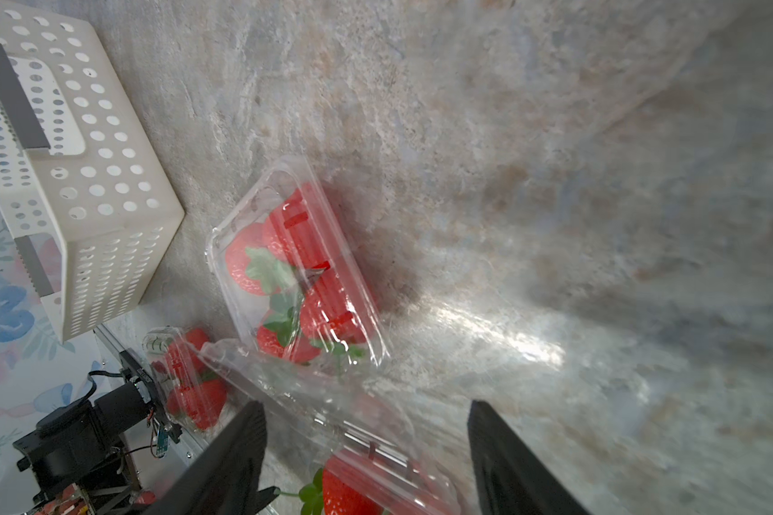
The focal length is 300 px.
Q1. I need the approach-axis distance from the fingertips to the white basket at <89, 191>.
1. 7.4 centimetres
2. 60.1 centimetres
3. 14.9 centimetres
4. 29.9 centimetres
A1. 3

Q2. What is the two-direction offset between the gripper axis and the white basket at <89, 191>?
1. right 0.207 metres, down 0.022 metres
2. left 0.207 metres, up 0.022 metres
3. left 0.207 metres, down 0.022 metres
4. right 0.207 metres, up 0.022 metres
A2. 2

